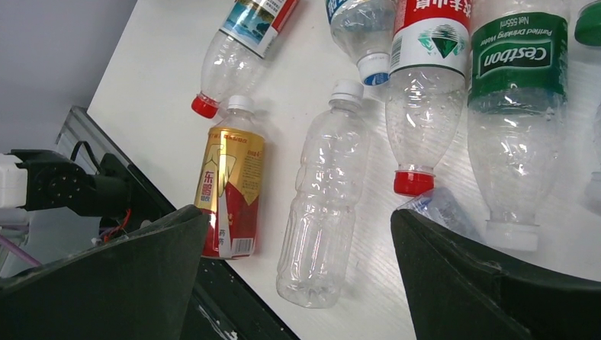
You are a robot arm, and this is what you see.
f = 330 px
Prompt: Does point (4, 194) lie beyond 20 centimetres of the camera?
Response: yes

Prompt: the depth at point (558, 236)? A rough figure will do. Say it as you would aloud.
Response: twenty-five centimetres

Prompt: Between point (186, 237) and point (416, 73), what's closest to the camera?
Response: point (186, 237)

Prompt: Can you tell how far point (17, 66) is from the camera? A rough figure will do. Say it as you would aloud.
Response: fifty-nine centimetres

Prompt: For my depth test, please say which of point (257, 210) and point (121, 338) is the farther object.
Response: point (257, 210)

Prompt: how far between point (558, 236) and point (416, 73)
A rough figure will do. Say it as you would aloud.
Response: seventeen centimetres

